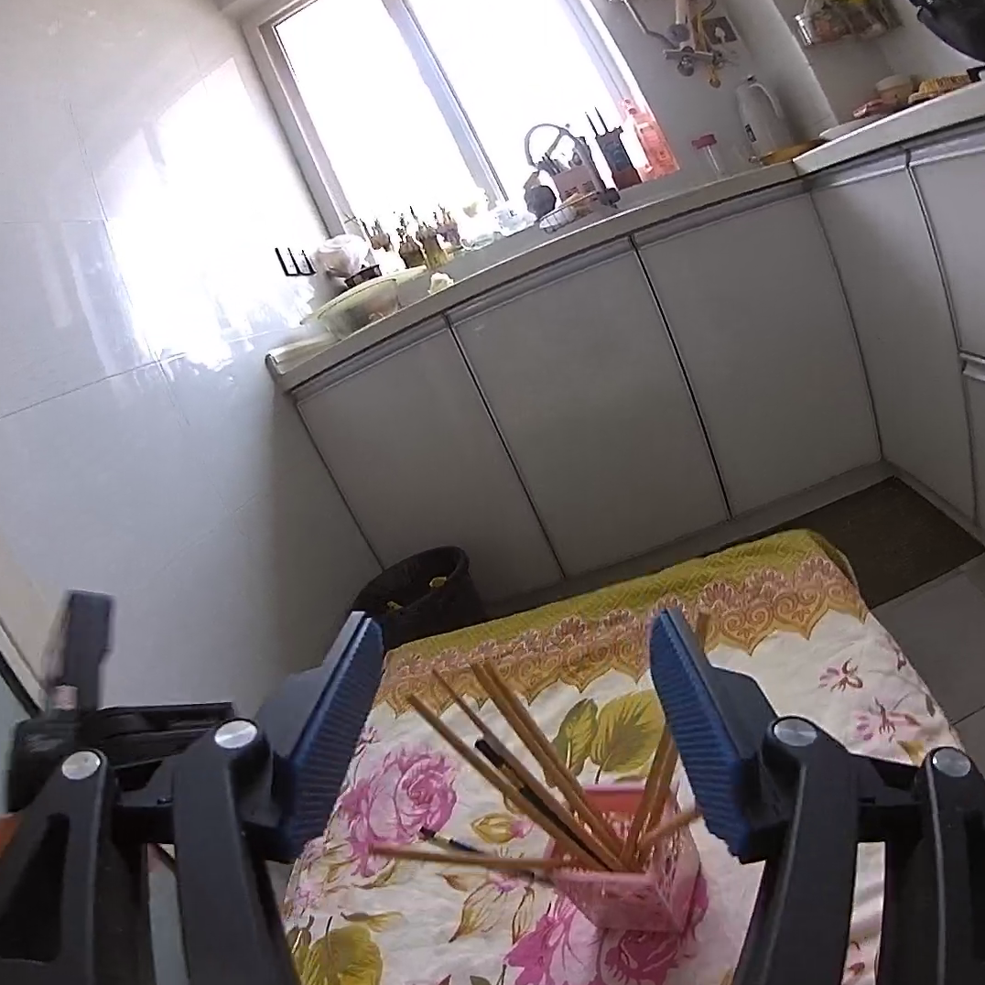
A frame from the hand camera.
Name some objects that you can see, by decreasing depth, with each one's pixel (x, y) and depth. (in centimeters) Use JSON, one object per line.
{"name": "plastic bowl", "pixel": [367, 302], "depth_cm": 129.6}
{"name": "black trash bin", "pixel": [432, 591], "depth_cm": 101.8}
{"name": "brown floor mat", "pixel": [895, 542], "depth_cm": 96.9}
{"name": "wooden chopstick", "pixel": [518, 717], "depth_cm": 35.6}
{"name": "pink plastic basket", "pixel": [657, 897], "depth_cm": 26.6}

